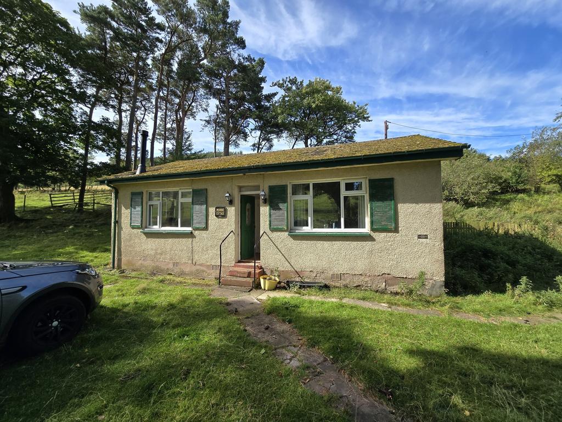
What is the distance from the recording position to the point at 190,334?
11.7ft

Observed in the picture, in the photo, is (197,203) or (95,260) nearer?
(197,203)

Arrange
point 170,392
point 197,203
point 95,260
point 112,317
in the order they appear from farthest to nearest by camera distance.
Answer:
point 95,260 > point 197,203 > point 112,317 > point 170,392

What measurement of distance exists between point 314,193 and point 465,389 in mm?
4673

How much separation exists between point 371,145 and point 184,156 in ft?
60.7

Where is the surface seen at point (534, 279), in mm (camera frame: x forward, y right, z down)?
(6340, 6837, 1859)

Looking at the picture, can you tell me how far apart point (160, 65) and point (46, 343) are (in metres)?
21.9

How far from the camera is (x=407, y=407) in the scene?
2.18 m

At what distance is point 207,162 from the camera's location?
8.74 m

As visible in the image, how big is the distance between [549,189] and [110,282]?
2769 centimetres

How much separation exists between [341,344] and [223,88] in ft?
77.1

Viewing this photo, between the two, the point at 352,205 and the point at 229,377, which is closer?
the point at 229,377

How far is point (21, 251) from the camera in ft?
32.2

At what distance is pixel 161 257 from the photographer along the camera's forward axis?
768 centimetres

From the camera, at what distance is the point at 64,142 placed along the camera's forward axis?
15297 millimetres

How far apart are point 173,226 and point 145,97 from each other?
68.7ft

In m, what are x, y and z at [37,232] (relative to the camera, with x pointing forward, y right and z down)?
(13.15, -13.66, 1.21)

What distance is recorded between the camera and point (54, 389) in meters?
2.44

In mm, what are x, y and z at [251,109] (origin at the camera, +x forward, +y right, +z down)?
(22453, -2807, -9680)

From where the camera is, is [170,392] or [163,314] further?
[163,314]

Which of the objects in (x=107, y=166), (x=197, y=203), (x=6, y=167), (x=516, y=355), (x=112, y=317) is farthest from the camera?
(x=107, y=166)

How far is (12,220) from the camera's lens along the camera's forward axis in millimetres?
14398

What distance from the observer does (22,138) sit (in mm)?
13695
